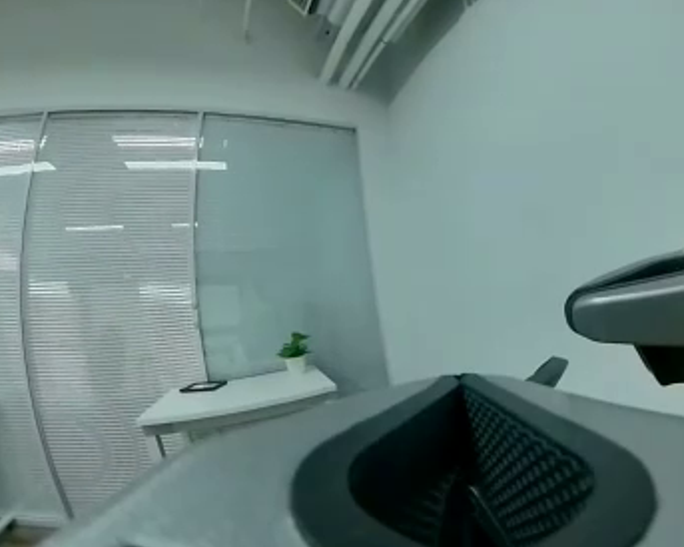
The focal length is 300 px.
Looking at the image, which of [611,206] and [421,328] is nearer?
[611,206]

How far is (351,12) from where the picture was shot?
158.7 centimetres

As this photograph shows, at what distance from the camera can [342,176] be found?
2268mm

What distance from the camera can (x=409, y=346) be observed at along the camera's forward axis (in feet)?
7.313

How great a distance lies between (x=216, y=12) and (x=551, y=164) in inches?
112.36

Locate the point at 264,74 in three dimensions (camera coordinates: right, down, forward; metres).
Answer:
(-0.703, -1.502, 2.159)

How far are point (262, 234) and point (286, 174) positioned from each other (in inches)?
18.11

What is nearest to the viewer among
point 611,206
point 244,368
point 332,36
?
point 611,206

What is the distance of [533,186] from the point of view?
1.119 m

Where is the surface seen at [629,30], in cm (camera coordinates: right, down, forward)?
(100.9, -93.4, 55.6)

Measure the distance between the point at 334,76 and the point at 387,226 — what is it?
1.355 metres

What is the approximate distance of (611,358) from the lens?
82.5 centimetres

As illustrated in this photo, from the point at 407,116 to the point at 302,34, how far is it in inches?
49.70

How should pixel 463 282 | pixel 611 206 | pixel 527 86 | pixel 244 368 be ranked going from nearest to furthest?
pixel 611 206 → pixel 527 86 → pixel 463 282 → pixel 244 368

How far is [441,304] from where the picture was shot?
1850 millimetres

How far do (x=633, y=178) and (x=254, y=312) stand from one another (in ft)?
6.937

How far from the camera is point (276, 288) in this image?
2056mm

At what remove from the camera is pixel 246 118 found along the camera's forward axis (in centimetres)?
210.8

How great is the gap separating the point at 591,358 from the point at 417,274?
4.278 feet

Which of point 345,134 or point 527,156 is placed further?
point 345,134

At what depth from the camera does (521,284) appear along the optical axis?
1.240 m

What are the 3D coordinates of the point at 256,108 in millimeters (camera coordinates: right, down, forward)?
(-697, -1177, 2126)

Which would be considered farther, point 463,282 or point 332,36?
point 332,36
